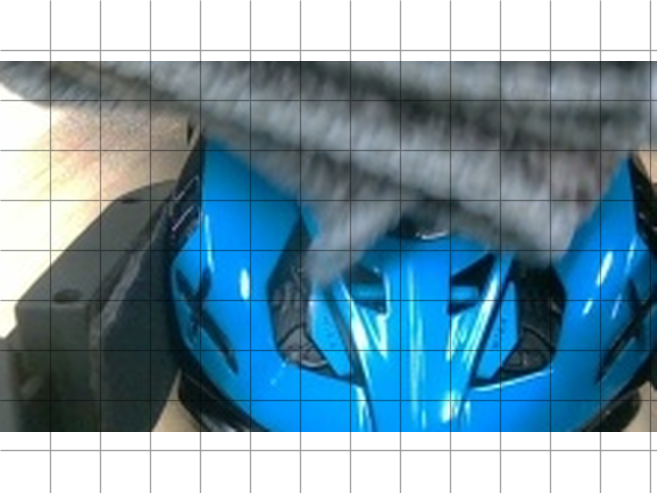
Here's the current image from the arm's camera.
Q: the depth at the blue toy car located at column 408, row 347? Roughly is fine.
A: 3 inches or so.
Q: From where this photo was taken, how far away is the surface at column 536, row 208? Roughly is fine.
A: It's 3 inches away.
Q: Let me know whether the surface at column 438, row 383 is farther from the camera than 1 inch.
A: yes
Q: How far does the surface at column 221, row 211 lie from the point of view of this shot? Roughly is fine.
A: It's roughly 3 inches from the lens.
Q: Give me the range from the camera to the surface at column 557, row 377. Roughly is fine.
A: Around 3 inches.
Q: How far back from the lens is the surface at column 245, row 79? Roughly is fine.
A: I'd estimate 3 inches.
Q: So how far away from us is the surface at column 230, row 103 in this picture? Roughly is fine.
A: It's about 3 inches away.
